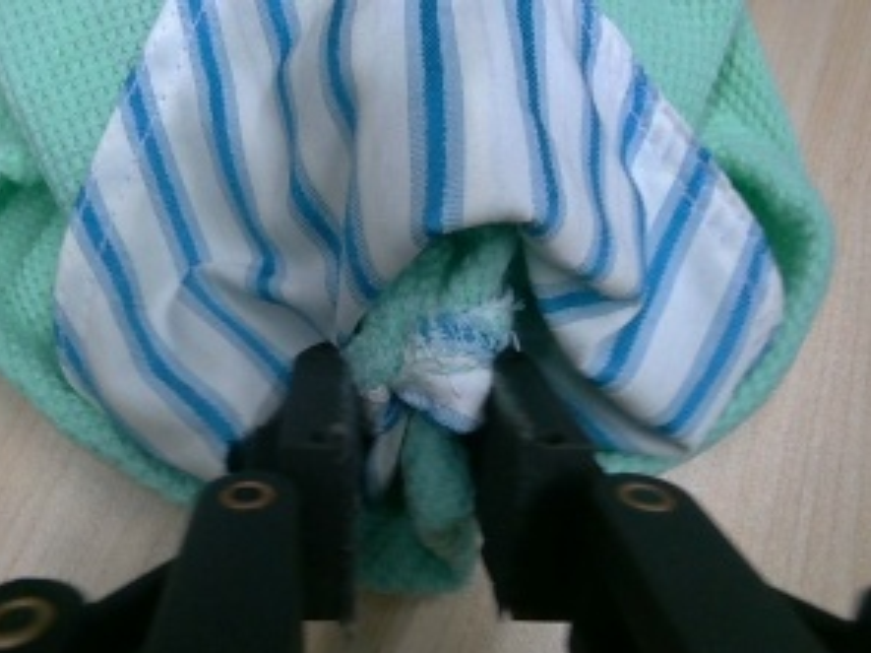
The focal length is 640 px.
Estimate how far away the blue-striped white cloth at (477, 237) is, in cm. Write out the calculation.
True span ≈ 9.8 cm
Endpoints: (66, 237), (763, 237)
Span in pixels = 763 − 66 = 697 px
Distance from the camera = focal length × true span / span in pixels = 640 × 9.8 / 697 = 9.0 cm
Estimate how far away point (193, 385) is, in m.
0.09
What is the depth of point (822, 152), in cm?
13.5
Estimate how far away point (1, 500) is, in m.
0.11
